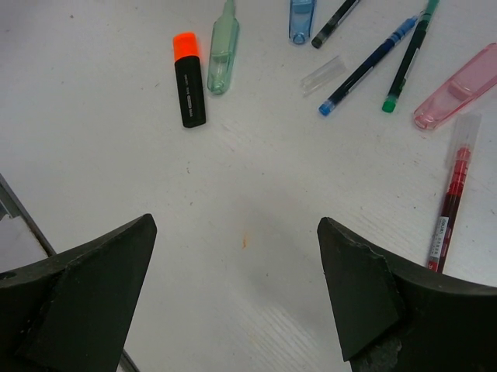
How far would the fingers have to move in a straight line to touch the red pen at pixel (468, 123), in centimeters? about 19.8 centimeters
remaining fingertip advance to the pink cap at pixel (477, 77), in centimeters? about 13.0 centimeters
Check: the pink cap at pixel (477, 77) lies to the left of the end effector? no
